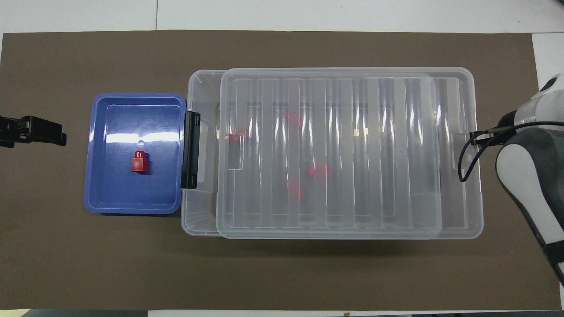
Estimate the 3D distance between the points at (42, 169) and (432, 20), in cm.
121.4
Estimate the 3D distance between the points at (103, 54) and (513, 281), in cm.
132.1
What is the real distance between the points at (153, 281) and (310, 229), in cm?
46.7
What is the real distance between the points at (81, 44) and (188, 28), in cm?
32.2
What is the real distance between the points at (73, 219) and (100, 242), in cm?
10.3
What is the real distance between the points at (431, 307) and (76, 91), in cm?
117.1
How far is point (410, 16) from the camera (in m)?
0.91
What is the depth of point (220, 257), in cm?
82.7
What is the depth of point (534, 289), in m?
0.81
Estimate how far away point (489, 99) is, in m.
0.88
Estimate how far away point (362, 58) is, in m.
0.89
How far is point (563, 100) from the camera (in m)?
0.42
